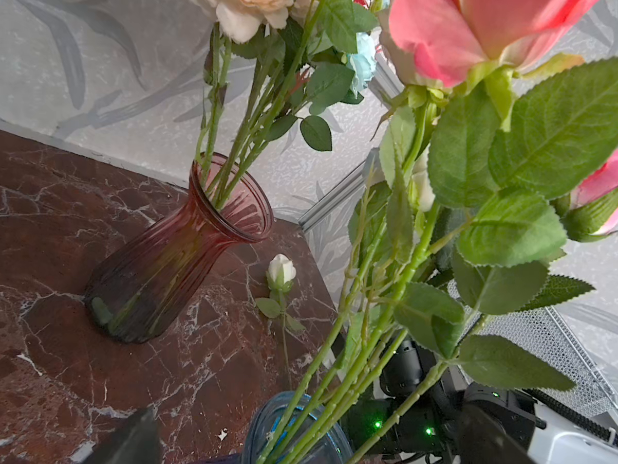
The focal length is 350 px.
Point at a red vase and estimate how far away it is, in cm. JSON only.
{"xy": [142, 285], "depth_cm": 36.0}
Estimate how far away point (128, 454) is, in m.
0.080
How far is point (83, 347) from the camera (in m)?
0.366
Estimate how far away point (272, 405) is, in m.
0.219
